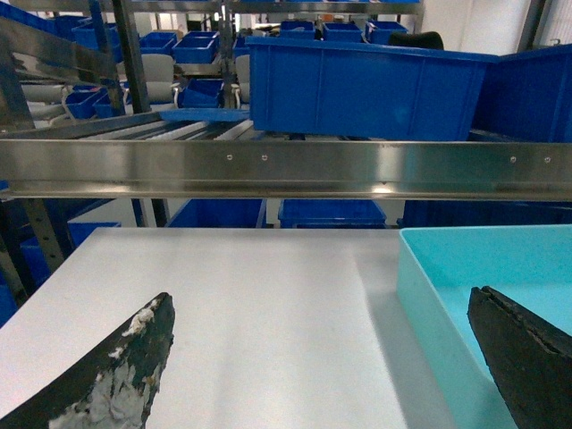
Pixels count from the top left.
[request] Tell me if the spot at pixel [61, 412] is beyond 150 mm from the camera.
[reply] no
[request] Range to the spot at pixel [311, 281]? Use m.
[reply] about 0.549 m
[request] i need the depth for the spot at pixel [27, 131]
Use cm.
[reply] about 56.5 cm
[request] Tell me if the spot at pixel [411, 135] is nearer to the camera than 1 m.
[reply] yes
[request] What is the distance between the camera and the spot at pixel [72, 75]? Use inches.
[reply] about 45.7 in
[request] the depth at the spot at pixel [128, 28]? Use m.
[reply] about 1.224 m
